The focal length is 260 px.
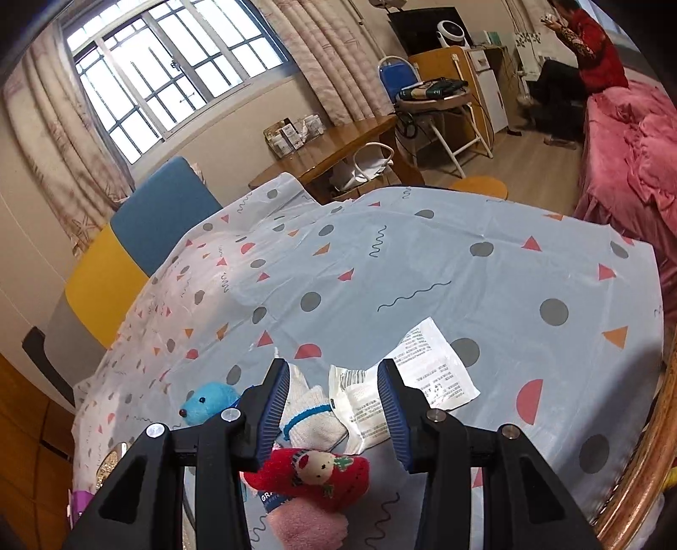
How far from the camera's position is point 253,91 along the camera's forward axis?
0.985 meters

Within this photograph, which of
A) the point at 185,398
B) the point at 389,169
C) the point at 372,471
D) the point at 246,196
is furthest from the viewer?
the point at 389,169

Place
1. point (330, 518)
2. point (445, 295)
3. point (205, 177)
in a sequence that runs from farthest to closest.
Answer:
point (205, 177)
point (445, 295)
point (330, 518)

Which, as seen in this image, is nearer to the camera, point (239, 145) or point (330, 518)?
point (330, 518)

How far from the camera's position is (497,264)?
0.246 m

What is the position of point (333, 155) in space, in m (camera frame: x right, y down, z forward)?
(0.002, -0.449, 0.745)

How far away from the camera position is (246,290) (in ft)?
1.421

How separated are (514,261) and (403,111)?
1.369m

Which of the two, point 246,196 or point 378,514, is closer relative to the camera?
point 378,514

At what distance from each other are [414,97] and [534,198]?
809 mm

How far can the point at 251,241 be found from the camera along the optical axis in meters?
0.556

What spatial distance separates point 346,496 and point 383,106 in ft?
4.914

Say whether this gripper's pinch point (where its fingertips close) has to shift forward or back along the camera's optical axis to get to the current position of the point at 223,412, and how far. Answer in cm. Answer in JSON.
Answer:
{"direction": "back", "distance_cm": 5.5}

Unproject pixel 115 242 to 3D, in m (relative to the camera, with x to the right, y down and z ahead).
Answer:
(-0.807, -0.198, 0.701)

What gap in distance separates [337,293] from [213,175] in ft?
3.496

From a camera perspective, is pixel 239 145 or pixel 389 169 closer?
pixel 389 169

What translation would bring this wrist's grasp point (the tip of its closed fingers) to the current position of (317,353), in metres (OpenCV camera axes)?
(-0.018, 0.031, 0.165)

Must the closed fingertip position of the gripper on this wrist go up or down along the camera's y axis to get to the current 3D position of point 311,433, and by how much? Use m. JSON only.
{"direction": "down", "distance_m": 0.078}

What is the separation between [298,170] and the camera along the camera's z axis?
79.8 centimetres

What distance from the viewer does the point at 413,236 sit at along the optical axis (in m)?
0.342

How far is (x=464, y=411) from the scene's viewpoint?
0.574 feet

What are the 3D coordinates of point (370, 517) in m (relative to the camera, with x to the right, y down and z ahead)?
(0.030, 0.177, 0.148)

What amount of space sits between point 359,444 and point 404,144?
1.624m

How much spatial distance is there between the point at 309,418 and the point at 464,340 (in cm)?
15.6

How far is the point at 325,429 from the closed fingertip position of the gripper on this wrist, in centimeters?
10.1

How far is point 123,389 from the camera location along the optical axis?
0.498 m

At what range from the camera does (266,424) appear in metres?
0.077
